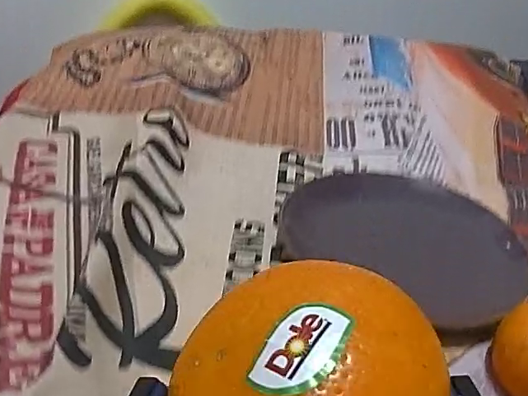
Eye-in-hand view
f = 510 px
measured distance the dark round plate at x=463, y=265 to the Dole sticker at x=303, y=351	306 millimetres
lens-to-dark round plate distance	372 millimetres
width of the Dole sticker	13 millimetres
depth at the Dole sticker	91 millimetres
